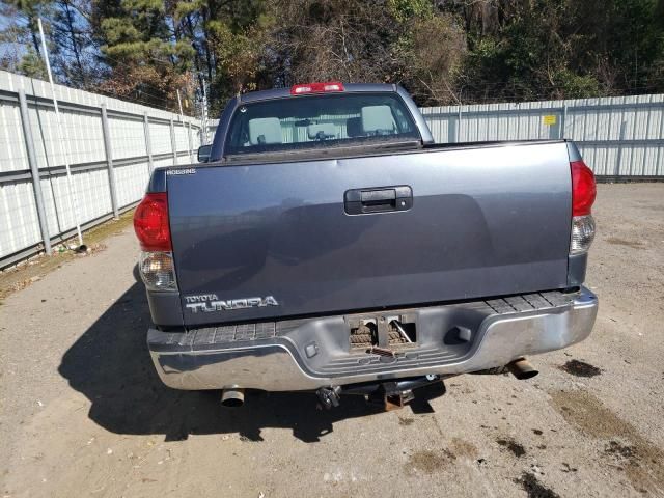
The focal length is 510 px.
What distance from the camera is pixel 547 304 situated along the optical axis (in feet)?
8.52

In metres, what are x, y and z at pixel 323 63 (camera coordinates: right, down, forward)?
(-0.39, -8.25, 22.83)

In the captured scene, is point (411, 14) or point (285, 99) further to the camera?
point (411, 14)

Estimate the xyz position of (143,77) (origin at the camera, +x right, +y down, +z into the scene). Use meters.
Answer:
(-10.34, -9.43, 28.12)

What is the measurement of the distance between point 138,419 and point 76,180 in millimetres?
7041

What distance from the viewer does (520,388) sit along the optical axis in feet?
11.7

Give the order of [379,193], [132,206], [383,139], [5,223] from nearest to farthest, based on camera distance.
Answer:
[379,193] → [383,139] → [5,223] → [132,206]

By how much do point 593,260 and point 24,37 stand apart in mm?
31965

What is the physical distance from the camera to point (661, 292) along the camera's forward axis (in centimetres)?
537

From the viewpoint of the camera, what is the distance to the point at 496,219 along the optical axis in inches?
101

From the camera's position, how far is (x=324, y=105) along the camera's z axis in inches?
163

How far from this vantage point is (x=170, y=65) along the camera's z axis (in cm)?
2881

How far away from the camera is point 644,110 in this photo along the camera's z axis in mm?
13891

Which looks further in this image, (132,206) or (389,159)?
(132,206)

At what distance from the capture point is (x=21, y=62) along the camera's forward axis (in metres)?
26.9

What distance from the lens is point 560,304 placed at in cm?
259

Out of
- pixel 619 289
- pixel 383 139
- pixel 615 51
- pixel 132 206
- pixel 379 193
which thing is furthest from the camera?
pixel 615 51

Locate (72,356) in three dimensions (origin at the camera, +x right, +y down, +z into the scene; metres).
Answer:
(-2.25, 0.93, 4.44)

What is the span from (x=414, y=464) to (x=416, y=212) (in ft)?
4.54

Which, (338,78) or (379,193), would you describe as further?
(338,78)

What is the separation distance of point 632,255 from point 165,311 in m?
6.50

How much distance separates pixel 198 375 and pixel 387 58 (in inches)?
904

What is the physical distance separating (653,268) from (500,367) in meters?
4.65
